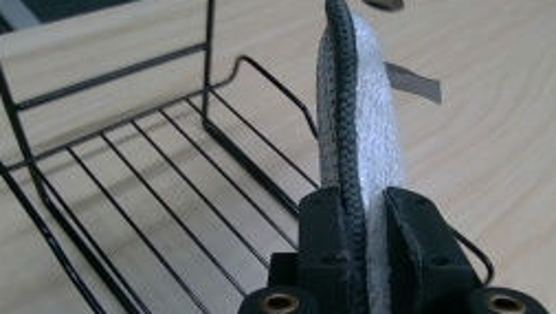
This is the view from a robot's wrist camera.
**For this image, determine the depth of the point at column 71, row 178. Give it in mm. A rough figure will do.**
276mm.

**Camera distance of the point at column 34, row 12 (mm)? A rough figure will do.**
1543mm.

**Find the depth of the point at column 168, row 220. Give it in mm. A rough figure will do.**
268mm.

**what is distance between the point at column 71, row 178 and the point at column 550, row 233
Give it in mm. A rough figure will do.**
304mm.

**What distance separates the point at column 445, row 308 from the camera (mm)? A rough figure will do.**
73mm.

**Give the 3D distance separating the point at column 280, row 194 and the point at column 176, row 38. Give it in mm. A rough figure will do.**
159mm.

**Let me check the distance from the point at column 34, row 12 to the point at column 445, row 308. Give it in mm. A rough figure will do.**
1715mm.

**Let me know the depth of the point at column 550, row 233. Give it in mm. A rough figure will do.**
306mm.

